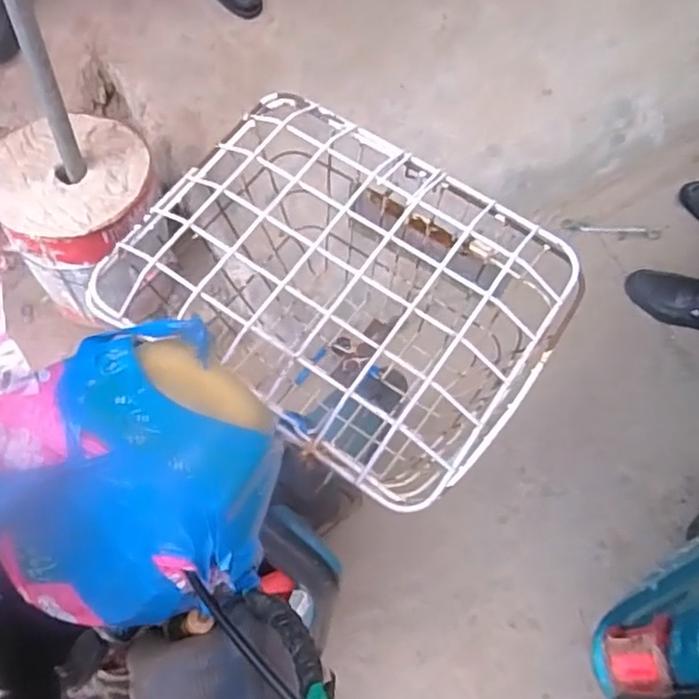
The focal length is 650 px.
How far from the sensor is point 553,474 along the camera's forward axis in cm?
134.8

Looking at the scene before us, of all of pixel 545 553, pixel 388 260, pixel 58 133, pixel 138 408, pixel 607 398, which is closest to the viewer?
pixel 138 408

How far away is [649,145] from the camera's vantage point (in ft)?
5.464

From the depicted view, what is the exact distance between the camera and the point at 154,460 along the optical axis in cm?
31.8

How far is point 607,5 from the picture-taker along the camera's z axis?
5.651 feet

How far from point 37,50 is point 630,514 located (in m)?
1.316

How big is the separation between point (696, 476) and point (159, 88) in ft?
4.874

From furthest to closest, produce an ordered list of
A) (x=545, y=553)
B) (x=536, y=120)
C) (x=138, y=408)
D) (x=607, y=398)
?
(x=536, y=120) > (x=607, y=398) > (x=545, y=553) > (x=138, y=408)

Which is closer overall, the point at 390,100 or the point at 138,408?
the point at 138,408

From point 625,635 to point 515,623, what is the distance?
49.8 centimetres

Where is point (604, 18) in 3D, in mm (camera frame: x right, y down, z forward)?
(677, -879, 1715)

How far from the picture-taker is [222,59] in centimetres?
160.3

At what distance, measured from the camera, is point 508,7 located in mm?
1697

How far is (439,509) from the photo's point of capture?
52.36 inches

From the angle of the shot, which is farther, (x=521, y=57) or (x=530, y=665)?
(x=521, y=57)

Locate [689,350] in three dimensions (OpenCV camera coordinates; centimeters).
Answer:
(74.1, 0.3, 140.8)

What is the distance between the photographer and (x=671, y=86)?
1683 millimetres

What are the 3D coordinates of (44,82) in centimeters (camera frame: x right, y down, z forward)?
(-47.4, -41.5, 100.6)

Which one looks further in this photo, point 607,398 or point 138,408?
point 607,398

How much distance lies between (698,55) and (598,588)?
1.373m

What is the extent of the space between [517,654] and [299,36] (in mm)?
1475

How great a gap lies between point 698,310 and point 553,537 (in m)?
0.579

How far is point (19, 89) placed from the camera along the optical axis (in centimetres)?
152.1
